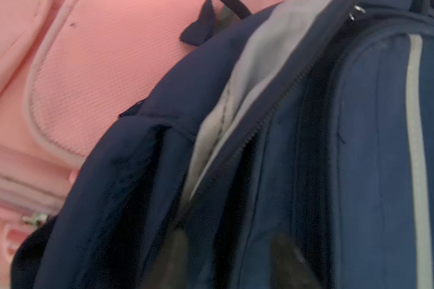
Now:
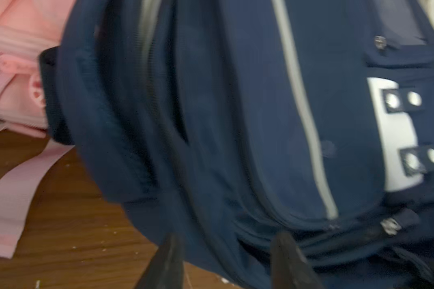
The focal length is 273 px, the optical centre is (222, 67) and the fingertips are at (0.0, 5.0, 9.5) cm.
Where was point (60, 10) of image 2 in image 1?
[59, 129]
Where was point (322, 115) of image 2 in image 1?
out of view
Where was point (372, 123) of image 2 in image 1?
out of view
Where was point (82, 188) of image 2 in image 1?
out of view
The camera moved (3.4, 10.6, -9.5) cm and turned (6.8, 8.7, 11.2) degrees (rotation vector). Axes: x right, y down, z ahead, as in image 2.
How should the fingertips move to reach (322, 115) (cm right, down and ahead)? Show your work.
In image 1: out of view, so can't triangulate
Estimated depth ≈ 18.3 cm
Right of the camera ≈ 6.7 cm
Down from the camera ≈ 3.0 cm
Offset = (right, down, depth) - fingertips = (6.7, 3.0, 18.3) - (0.0, 5.0, 9.5) = (6.7, -2.0, 8.8) cm
Would the fingertips close on that exact spot? no
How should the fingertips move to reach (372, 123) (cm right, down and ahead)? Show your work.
In image 1: out of view, so can't triangulate
Estimated depth ≈ 20.6 cm
Right of the camera ≈ 11.3 cm
Down from the camera ≈ 4.0 cm
Offset = (right, down, depth) - fingertips = (11.3, 4.0, 20.6) - (0.0, 5.0, 9.5) = (11.3, -1.0, 11.1) cm
Would the fingertips close on that exact spot? no
